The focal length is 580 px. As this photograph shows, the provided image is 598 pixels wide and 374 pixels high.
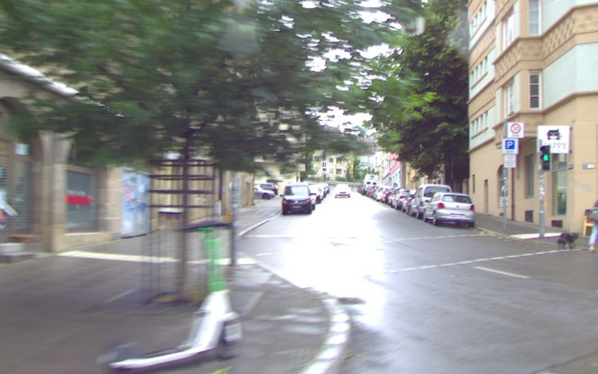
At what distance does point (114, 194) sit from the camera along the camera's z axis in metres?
16.0

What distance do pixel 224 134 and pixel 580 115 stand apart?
1931cm

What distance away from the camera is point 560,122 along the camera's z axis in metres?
25.0

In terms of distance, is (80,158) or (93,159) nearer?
(93,159)

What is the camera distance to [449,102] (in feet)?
141

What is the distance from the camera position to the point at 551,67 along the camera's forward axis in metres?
26.2

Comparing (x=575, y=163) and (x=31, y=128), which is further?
(x=575, y=163)

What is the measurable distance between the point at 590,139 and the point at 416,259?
1239 centimetres

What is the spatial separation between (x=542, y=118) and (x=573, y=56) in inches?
129

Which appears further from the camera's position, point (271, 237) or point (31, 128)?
point (271, 237)

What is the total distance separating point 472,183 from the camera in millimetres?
40498

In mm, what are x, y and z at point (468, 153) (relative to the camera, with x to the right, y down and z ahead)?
(11368, -2203, 41637)

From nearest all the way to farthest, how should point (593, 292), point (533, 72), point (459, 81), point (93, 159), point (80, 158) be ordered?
1. point (93, 159)
2. point (80, 158)
3. point (593, 292)
4. point (533, 72)
5. point (459, 81)

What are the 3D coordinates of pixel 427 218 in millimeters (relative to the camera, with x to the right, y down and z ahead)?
(5936, 1459, 28347)

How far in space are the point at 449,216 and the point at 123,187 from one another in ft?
47.0

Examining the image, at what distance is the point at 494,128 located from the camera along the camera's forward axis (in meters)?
35.2

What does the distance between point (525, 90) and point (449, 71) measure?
1591 centimetres

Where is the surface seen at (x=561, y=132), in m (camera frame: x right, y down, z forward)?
(9.68, -1.94, 23.21)

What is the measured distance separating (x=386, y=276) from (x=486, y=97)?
27.9 meters

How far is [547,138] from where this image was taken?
23.2 m

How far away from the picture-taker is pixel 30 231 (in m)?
11.8

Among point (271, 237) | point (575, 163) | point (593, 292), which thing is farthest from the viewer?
point (575, 163)

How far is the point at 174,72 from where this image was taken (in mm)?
5347
